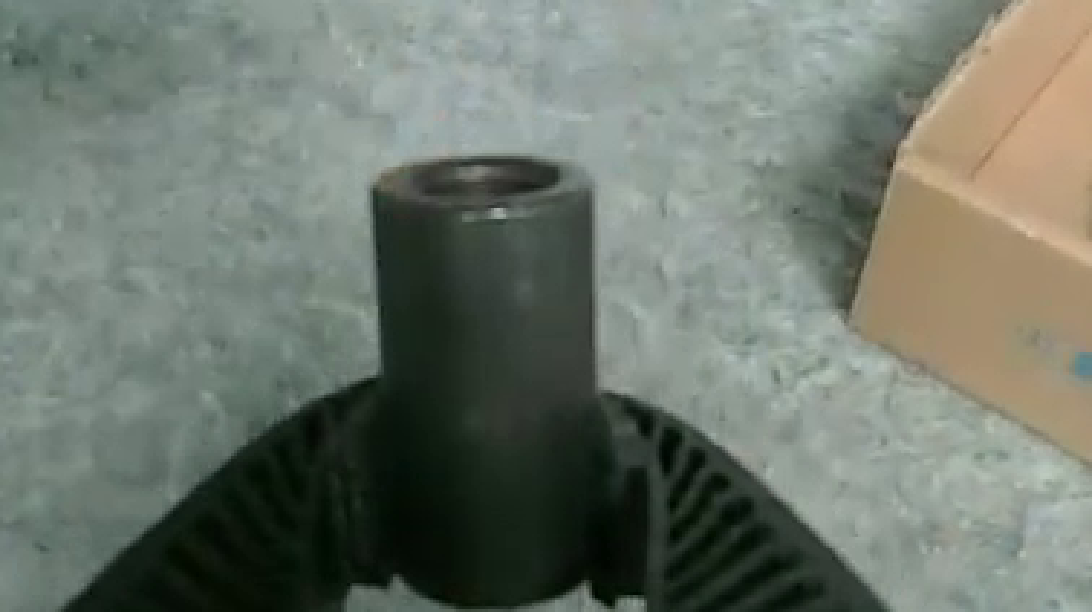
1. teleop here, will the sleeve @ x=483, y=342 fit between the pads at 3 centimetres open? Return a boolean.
True
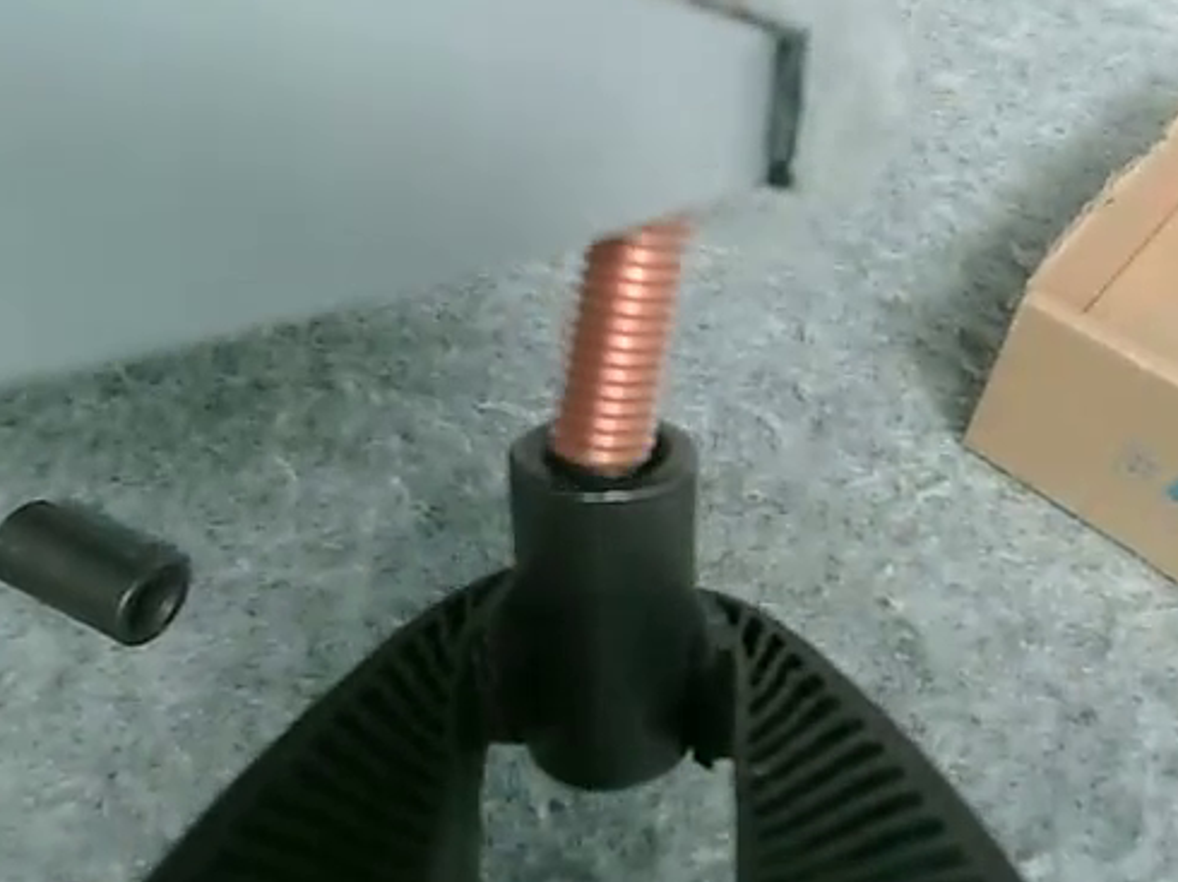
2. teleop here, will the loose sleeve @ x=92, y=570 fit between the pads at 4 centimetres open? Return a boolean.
True
